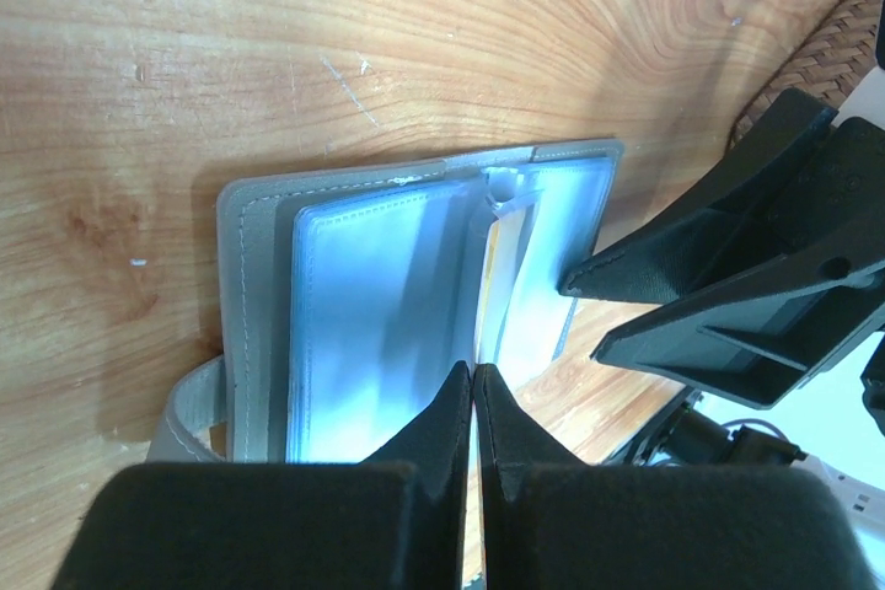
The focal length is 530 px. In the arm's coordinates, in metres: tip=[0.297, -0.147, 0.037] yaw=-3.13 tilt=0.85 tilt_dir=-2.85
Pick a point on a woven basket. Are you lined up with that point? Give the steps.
Woven basket: at (829, 64)
Going straight down, the gripper lands at: (420, 328)
Offset right in the picture ≈ 0.303 m
Offset up in the picture ≈ 0.027 m
Picture right, in the arm's axes = (cos(yaw), sin(yaw)) = (cos(-3.13), sin(-3.13)) = (-1.000, -0.012)
Picture up, in the arm's axes = (-sin(yaw), cos(yaw)) = (0.012, -1.000)
Move = offset right * picture right + offset up * picture up = 0.303 * (-1.000, -0.012) + 0.027 * (0.012, -1.000) = (-0.303, -0.031) m
Target = tip + move = (0.297, -0.147) + (-0.303, -0.031) = (-0.006, -0.178) m
Length of the move = sqrt((-0.303)^2 + (-0.031)^2) = 0.305 m
Lined up (within 0.02 m)? 0.305 >= 0.02, so no
